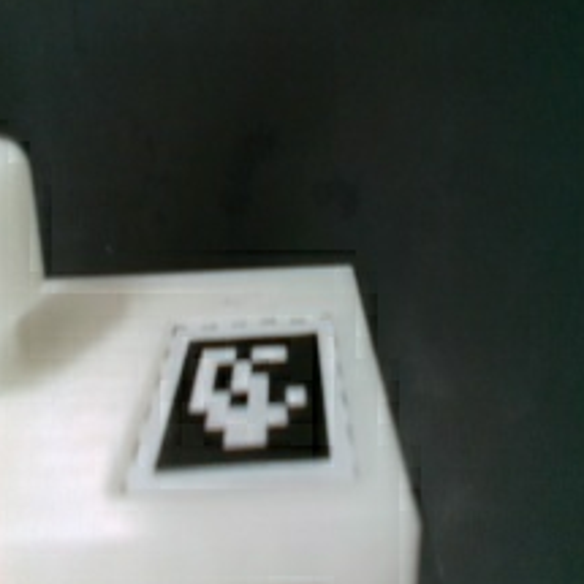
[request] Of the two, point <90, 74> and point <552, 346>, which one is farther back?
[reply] point <552, 346>
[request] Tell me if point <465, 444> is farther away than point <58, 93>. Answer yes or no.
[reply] Yes.
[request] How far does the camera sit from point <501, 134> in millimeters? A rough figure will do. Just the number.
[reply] 138
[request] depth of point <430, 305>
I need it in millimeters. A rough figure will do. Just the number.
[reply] 148
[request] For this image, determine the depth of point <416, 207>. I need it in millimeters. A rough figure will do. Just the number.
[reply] 141
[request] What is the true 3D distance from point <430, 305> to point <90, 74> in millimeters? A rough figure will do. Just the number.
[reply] 117
